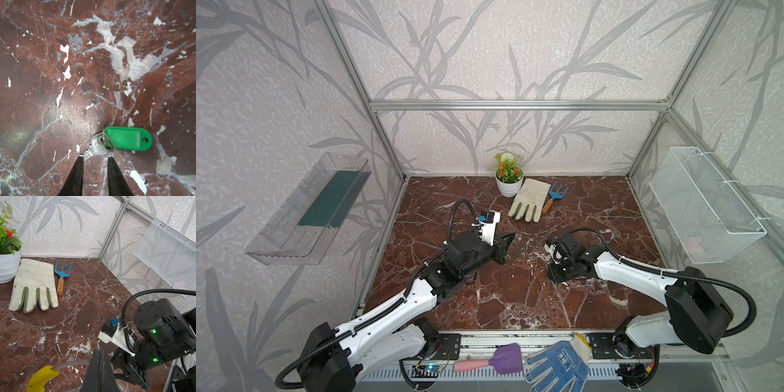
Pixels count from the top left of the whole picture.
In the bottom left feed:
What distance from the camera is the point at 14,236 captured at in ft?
1.070

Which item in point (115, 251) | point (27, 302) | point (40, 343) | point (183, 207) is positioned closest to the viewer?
point (40, 343)

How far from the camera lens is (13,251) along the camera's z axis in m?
0.319

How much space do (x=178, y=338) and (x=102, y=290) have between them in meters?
0.437

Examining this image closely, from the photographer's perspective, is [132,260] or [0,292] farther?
[132,260]

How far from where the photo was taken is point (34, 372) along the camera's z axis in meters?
0.263

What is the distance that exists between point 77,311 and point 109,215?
61.0 centimetres

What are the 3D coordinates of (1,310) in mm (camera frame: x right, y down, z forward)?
(-276, 43, 319)

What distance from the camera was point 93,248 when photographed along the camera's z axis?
0.807 metres

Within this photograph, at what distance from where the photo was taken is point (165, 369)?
1.434ft

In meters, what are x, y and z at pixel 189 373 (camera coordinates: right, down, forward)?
(0.292, 0.237, 0.347)

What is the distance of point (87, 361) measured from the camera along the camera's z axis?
32.1cm

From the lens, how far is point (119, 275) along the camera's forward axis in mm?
826

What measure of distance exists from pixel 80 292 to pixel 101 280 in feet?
0.619

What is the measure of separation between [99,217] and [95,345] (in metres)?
0.656

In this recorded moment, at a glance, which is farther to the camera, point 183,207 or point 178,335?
point 183,207

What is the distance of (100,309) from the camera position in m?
0.494
